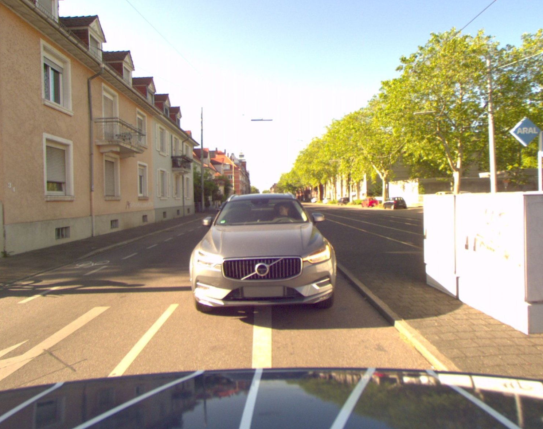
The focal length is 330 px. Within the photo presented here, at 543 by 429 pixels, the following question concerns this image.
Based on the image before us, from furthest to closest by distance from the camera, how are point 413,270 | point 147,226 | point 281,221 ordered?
point 147,226 > point 413,270 > point 281,221

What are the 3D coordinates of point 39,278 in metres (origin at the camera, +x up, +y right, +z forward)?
(-1.50, -5.48, 7.64)

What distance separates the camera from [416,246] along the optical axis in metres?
10.1

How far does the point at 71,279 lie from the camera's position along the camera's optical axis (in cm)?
759

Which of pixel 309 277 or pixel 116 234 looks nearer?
pixel 309 277

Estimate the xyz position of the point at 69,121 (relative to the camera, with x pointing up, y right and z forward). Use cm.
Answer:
(350, -768, 1208)

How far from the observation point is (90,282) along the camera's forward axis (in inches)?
282

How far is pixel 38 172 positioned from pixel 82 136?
3135 millimetres

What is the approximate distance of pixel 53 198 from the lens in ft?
38.1

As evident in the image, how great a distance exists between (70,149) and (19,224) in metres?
3.76

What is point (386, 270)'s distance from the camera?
7090 mm

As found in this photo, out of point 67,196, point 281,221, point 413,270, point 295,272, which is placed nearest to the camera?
point 295,272

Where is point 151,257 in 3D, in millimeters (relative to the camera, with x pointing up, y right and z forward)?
(-1306, -3749, 10185)

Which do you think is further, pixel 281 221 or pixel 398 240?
pixel 398 240

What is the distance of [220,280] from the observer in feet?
12.7

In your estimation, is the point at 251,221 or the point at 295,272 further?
the point at 251,221

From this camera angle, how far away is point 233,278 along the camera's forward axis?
391 centimetres

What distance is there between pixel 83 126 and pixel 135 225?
6.75 meters

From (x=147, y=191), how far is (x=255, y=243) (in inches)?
707

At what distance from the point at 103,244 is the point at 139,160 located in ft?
26.8

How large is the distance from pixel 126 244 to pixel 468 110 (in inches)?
1118

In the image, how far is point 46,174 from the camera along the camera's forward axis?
36.4 feet

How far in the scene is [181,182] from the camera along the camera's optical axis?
95.6 ft
